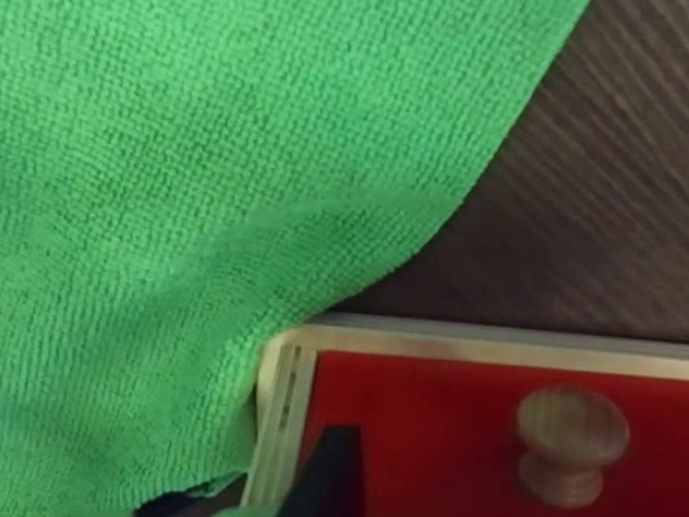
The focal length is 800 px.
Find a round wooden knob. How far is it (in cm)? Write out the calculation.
Pixel: (572, 425)
Edge pixels: (572, 387), (572, 507)
Size in pixels = 507 - 387 = 120 px
Actual size ≈ 2.7 cm
Depth = focal length × actual size / size in pixels = 800 × 2.7 / 120 = 18.0 cm
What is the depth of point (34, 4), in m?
0.175
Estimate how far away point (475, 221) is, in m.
0.207
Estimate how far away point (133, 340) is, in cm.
22.0
